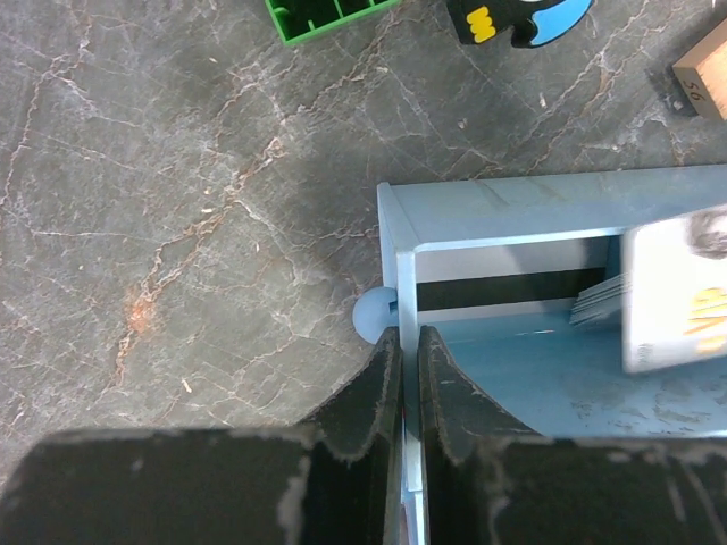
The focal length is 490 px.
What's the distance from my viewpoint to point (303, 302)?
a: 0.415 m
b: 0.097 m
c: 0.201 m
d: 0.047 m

c

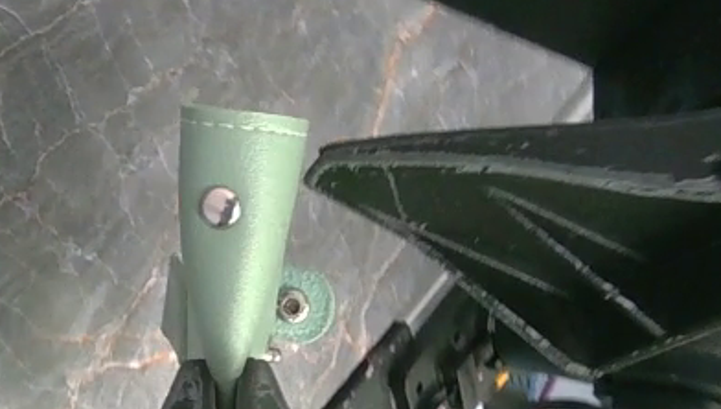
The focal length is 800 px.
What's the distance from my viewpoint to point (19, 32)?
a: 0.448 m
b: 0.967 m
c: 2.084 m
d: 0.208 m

d

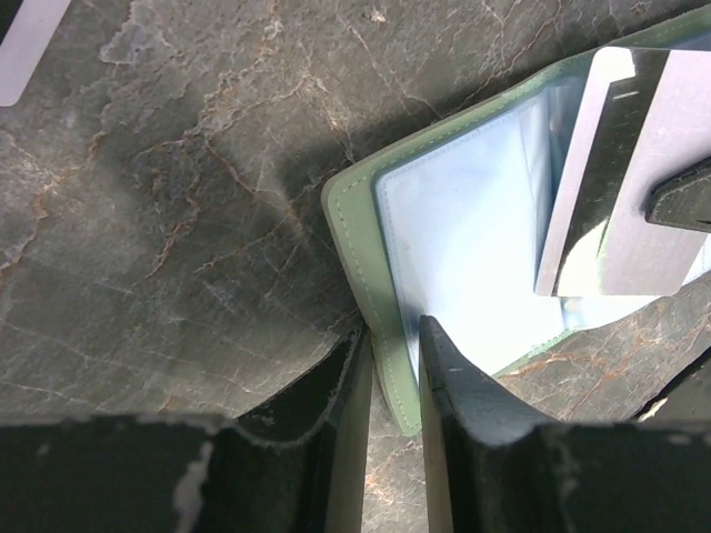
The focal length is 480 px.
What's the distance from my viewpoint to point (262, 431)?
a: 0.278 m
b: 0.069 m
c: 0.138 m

b

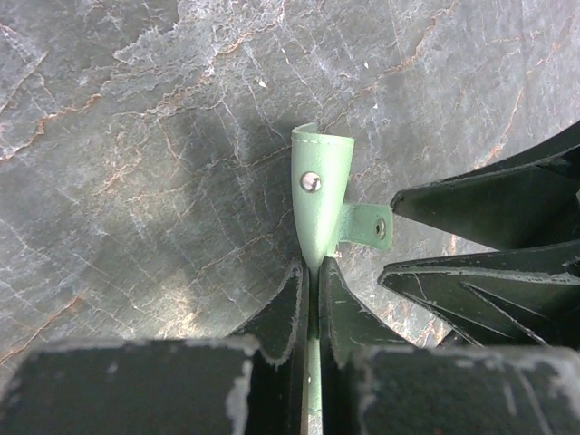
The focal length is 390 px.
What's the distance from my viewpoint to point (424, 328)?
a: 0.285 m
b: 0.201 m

a

